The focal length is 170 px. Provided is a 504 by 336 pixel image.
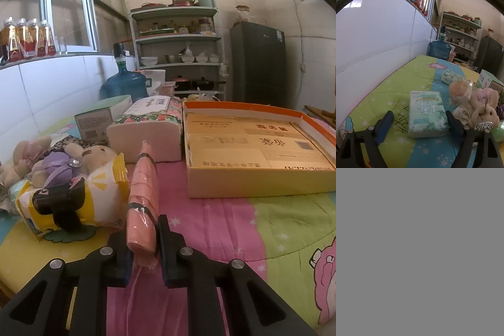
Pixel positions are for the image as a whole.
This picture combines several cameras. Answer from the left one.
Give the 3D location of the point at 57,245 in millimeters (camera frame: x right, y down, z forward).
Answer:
(-95, 68, 110)

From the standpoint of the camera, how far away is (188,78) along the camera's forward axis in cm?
183.4

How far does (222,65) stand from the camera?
151.1 centimetres

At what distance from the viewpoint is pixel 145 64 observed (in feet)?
5.28

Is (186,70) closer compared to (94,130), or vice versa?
(94,130)

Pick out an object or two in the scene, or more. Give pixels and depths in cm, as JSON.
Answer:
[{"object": "quilted cartoon cover", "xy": [272, 226], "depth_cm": 11.4}, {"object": "fat floral tissue brick", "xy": [149, 131], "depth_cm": 17.6}, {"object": "pink plastic-wrapped pack", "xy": [143, 199], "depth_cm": 10.3}]

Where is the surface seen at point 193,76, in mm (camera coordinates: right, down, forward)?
(344, -1156, 1848)

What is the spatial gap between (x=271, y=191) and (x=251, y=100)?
6.005ft

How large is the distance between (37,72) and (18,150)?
45.4 centimetres

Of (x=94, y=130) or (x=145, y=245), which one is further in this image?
(x=94, y=130)

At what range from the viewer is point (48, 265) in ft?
0.17

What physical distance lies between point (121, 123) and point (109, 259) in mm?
143

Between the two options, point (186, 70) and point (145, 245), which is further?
point (186, 70)

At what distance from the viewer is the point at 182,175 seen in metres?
0.18

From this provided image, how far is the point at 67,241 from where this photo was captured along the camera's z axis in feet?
0.37

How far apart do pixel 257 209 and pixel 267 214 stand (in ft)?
0.04

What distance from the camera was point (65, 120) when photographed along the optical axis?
18.36 inches

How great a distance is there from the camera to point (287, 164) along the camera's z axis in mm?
179
